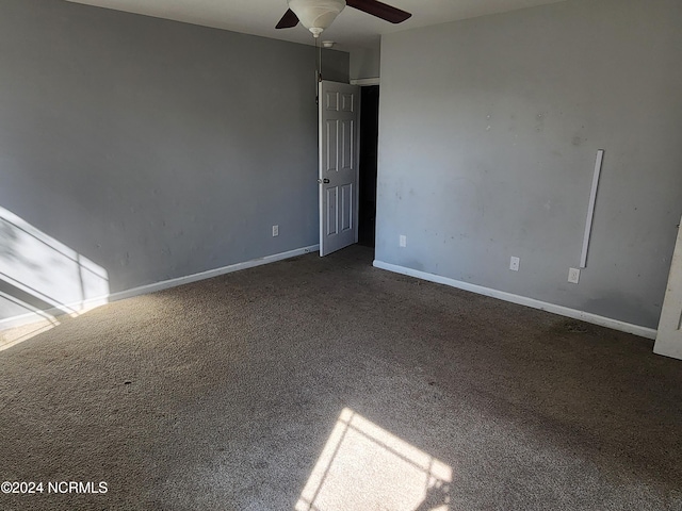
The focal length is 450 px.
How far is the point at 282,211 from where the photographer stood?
15.9ft

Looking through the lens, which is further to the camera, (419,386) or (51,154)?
(51,154)

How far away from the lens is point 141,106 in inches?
141

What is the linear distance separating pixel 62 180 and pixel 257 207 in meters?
1.78

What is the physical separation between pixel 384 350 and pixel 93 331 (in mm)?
2058

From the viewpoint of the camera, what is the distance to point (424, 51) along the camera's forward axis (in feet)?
12.7

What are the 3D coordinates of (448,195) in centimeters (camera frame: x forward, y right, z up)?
(398, 96, 54)

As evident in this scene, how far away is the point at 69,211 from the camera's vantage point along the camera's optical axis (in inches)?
132

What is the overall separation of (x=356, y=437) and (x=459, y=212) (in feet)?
7.95

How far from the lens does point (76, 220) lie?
134 inches

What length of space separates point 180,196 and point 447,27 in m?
2.69

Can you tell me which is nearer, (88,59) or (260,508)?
(260,508)

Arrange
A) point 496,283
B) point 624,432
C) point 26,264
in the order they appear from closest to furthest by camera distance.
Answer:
point 624,432, point 26,264, point 496,283

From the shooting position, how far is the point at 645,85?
9.34ft

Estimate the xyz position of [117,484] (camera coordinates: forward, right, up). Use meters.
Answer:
(1.81, -0.91, -0.93)

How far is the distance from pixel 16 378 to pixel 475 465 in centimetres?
253

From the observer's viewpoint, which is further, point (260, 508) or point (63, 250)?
point (63, 250)

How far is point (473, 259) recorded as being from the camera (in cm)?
394

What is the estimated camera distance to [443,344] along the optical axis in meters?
3.02

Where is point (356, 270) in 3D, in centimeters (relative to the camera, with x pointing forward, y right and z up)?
(455, 16, -16)

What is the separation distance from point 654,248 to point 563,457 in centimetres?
178

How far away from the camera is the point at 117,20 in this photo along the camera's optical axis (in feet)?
11.0

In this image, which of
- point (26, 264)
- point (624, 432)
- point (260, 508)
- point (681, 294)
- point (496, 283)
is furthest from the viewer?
point (496, 283)
